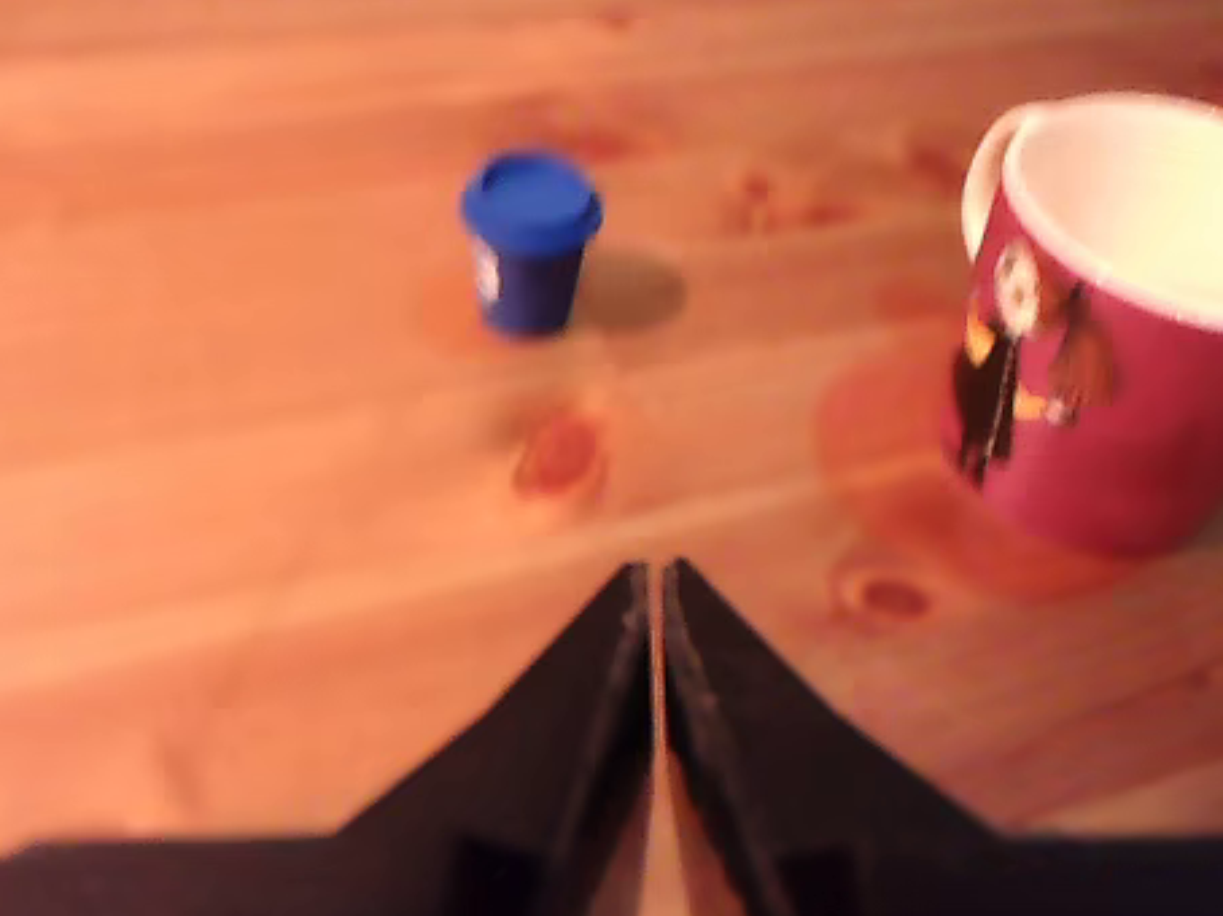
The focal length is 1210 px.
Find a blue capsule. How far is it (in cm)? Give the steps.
Pixel: (532, 241)
Edges: (532, 152), (532, 338)
Size in the image = 338 - 152 = 186 px
Physical size ≈ 5.0 cm
Depth = focal length · physical size / size in the image = 1210 · 5.0 / 186 = 32.5 cm
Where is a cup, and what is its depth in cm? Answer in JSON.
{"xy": [1178, 332], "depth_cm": 23.9}
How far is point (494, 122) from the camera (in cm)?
40.6
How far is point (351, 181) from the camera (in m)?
0.38
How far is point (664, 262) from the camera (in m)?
0.36
